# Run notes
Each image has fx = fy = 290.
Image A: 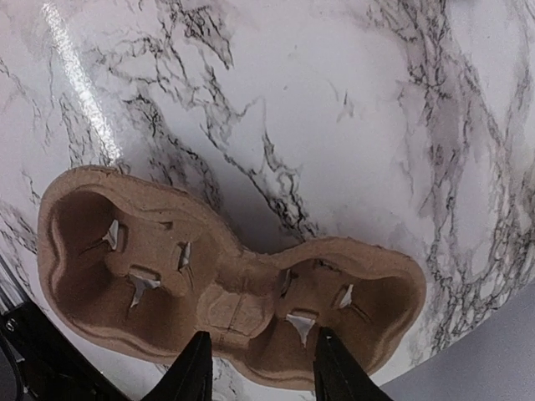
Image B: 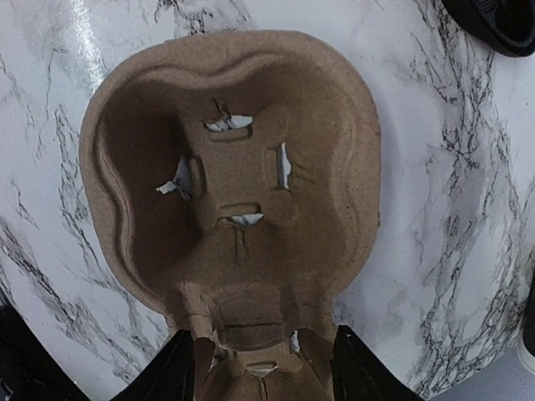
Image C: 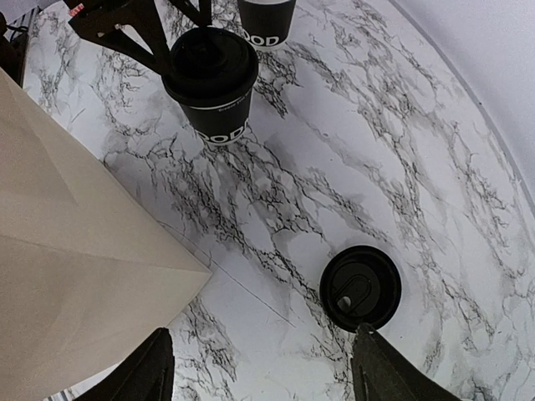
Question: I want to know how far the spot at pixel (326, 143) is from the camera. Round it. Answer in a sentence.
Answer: The estimated depth of the spot at pixel (326, 143) from the camera is 34 centimetres.

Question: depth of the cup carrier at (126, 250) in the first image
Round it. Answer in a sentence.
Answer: In camera coordinates, the cup carrier at (126, 250) in the first image has a depth of 16 centimetres.

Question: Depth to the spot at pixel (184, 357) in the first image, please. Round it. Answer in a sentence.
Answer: The camera sees the spot at pixel (184, 357) in the first image at a depth of 7 centimetres.

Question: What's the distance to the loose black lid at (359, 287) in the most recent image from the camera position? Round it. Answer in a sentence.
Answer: The estimated depth of the loose black lid at (359, 287) in the most recent image from the camera is 28 centimetres.

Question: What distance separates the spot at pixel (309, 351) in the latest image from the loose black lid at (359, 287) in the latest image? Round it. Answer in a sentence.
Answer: Measured in 3D, the distance from the spot at pixel (309, 351) in the latest image to the loose black lid at (359, 287) in the latest image is 9 centimetres.

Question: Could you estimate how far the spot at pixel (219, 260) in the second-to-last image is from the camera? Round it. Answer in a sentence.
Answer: The camera is separated from the spot at pixel (219, 260) in the second-to-last image by 11 centimetres.

